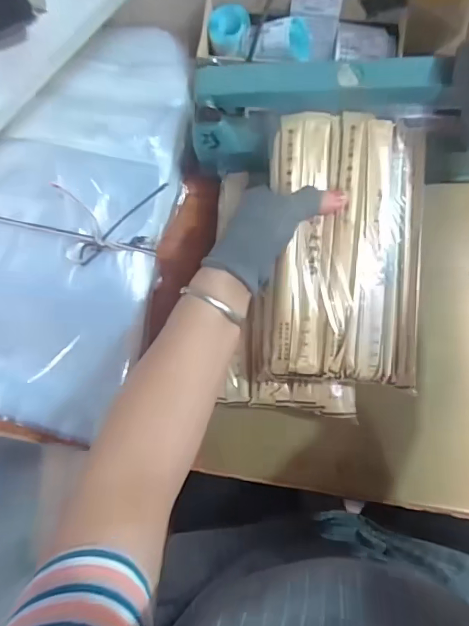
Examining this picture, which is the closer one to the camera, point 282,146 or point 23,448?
point 282,146

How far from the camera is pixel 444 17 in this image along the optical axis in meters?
0.400

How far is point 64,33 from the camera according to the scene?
1.340 feet

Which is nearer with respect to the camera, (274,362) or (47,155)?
(274,362)

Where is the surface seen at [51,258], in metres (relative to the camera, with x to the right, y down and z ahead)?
(-0.187, -0.058, 0.453)

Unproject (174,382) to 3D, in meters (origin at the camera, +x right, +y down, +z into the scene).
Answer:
(-0.045, 0.054, 0.336)

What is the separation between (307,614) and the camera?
0.257m

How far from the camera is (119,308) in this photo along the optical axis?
45.6cm

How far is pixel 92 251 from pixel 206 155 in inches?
6.10

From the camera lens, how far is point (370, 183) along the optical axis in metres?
0.364

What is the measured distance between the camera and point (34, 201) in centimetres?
46.1

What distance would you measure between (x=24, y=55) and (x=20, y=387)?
33.7cm

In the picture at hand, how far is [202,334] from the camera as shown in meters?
0.343

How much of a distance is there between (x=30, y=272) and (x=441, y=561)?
1.729ft

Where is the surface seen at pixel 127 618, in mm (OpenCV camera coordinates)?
(-59, 170, 243)

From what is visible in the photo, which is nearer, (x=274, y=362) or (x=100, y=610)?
(x=100, y=610)

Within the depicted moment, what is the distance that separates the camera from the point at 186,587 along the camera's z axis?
434 mm

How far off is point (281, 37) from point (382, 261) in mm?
243

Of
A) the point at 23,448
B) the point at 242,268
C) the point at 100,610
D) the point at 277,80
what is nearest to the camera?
the point at 100,610

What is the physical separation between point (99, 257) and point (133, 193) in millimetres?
75

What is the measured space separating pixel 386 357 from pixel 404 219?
125 mm

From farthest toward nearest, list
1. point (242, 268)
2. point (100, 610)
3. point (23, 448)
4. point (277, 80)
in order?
point (23, 448) → point (277, 80) → point (242, 268) → point (100, 610)

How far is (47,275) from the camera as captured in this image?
17.84 inches
